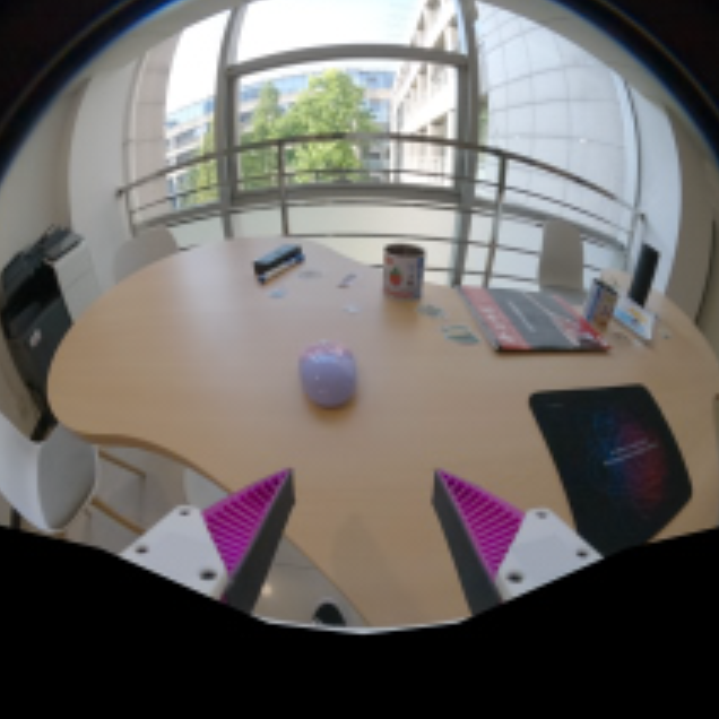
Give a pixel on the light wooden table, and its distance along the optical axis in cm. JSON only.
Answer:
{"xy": [222, 378], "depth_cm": 35.4}

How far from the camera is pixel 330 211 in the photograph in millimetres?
1643

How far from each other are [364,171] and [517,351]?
1561 millimetres

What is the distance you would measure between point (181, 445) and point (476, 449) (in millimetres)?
311

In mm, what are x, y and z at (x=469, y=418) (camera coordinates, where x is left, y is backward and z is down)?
(-120, -305, 65)

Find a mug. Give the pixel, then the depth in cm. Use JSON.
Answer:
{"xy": [405, 269], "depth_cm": 47.2}

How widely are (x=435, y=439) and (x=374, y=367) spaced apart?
0.124 metres

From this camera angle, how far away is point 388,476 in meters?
0.254

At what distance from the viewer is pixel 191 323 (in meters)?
0.463

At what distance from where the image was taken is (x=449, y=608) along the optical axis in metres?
0.154

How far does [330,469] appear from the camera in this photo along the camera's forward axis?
0.851 ft

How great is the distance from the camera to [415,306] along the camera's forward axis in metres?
0.494

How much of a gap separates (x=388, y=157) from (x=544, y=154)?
1084 mm

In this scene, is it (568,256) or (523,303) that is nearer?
(523,303)

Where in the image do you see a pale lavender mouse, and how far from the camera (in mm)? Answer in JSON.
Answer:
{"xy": [330, 374], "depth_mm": 312}

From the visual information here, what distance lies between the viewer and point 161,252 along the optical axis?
3.568ft

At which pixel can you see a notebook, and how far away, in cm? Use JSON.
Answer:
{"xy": [520, 317], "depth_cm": 46.8}

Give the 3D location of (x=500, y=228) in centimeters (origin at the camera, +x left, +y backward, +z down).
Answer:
(-89.0, -160.4, -83.6)

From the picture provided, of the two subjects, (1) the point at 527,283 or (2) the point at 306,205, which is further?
(1) the point at 527,283

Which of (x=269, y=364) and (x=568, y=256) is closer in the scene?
(x=269, y=364)

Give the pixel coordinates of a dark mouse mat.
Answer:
(615,459)

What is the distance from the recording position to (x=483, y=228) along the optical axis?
165.5 cm
